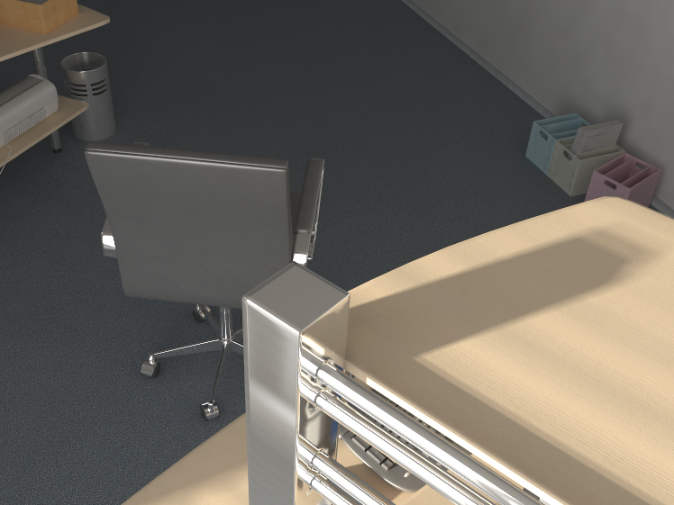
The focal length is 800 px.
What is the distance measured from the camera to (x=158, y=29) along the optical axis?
16.1ft

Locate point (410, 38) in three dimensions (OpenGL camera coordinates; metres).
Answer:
(0.45, 1.32, -4.97)

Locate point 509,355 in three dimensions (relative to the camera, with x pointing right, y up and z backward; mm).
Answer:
(176, -105, -822)

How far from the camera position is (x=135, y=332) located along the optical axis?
9.42ft

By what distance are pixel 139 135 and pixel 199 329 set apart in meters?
1.43

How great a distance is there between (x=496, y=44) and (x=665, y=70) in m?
1.29

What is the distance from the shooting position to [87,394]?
2635 mm

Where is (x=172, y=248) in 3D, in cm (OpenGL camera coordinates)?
(-45, 1, -216)

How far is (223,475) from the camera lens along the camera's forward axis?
1.56 metres

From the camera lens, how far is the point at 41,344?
2.80 m

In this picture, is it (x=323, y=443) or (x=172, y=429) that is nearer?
(x=323, y=443)

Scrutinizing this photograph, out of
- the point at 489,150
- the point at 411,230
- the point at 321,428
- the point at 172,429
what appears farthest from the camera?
the point at 489,150

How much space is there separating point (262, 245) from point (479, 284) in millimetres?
1255

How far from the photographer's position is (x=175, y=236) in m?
2.12

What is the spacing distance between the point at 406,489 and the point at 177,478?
1.46 ft

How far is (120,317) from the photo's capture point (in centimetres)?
293

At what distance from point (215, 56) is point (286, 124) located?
883mm

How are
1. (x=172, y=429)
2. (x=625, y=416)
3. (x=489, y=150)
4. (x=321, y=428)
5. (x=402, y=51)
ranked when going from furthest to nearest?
(x=402, y=51)
(x=489, y=150)
(x=172, y=429)
(x=321, y=428)
(x=625, y=416)

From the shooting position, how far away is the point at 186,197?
1.98m

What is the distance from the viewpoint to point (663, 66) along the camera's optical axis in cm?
348

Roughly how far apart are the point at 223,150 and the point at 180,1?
189cm

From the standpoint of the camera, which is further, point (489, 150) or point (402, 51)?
point (402, 51)
